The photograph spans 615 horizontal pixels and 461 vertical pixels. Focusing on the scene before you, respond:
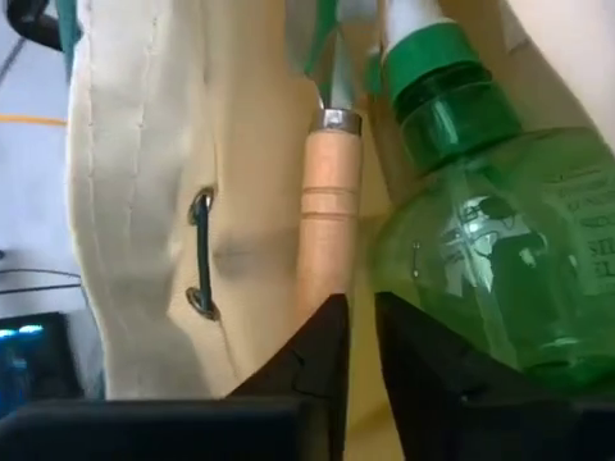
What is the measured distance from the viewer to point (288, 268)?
117 millimetres

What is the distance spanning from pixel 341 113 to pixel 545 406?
0.265 feet

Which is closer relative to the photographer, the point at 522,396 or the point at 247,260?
the point at 522,396

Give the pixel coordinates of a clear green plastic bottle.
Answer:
[509, 256]

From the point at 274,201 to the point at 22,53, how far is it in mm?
2599

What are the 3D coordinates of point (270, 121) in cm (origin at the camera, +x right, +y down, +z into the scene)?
(-1.0, -3.0, 11.4)

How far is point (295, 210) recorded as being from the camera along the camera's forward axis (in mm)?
115

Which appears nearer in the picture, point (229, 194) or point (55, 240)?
point (229, 194)

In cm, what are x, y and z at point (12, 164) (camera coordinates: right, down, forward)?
(-152.5, -34.1, 217.4)

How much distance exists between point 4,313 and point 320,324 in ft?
8.656

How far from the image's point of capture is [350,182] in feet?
0.337

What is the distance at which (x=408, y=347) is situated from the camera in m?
0.078

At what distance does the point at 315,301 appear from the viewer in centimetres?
10.2

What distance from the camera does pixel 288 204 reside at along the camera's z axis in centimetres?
11.5

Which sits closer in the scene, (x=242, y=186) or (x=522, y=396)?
(x=522, y=396)

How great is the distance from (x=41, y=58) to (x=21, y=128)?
14.68 inches

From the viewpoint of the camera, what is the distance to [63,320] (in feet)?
6.294

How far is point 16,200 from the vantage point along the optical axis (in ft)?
7.061
